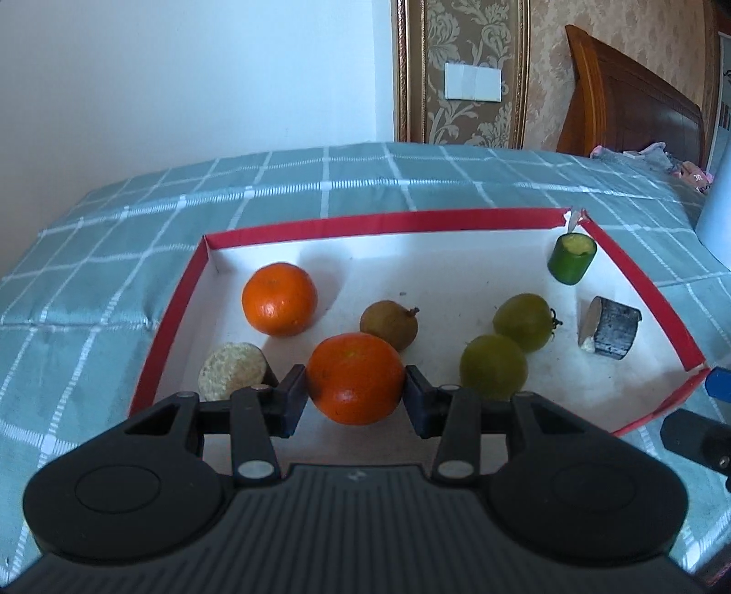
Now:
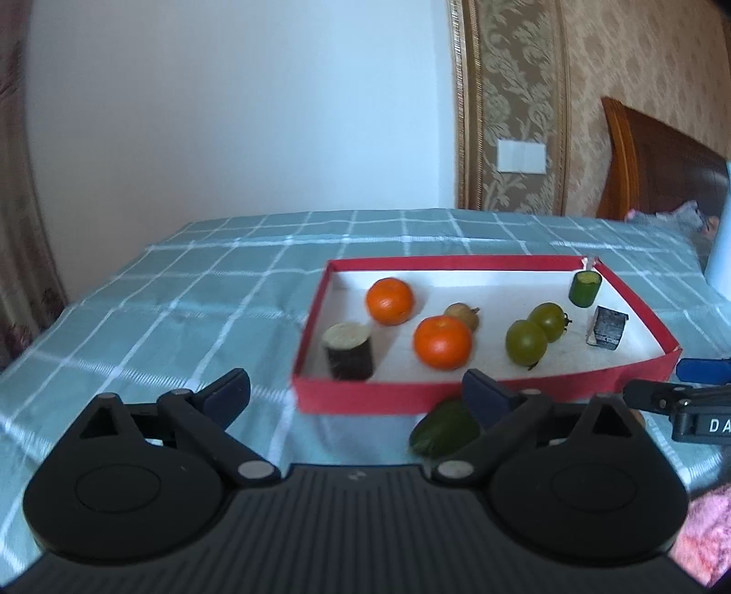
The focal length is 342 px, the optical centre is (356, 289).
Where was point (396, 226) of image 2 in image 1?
[316, 170]
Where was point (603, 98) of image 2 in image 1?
[567, 26]
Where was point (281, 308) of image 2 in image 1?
[147, 311]
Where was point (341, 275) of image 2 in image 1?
[223, 253]
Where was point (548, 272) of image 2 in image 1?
[517, 231]
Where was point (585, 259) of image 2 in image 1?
[567, 213]
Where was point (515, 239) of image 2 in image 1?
[469, 180]
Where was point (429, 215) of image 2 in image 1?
[359, 151]
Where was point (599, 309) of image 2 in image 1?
[601, 301]
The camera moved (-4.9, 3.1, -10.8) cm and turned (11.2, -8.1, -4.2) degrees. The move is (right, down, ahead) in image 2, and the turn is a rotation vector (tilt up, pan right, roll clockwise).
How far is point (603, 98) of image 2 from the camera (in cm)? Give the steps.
In image 1: (567, 26)
Lens distortion: too large to triangulate
Depth ≈ 81.5 cm
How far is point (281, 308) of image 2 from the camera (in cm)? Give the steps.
In image 1: (147, 311)
Lens distortion: too large to triangulate
Depth ≈ 34.5 cm
